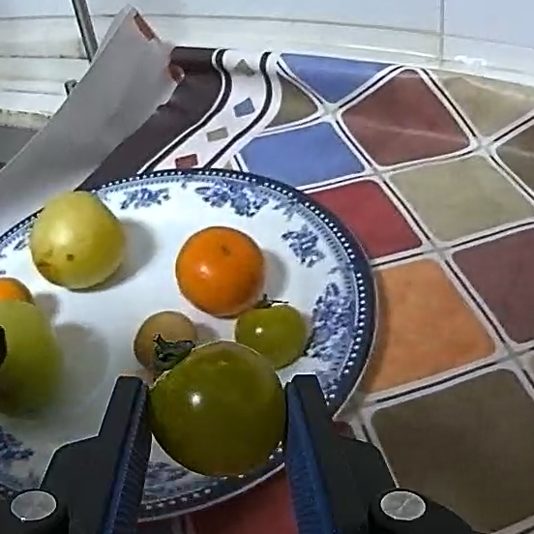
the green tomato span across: 0.026 metres.
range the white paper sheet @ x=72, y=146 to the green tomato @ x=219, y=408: 0.311 metres.
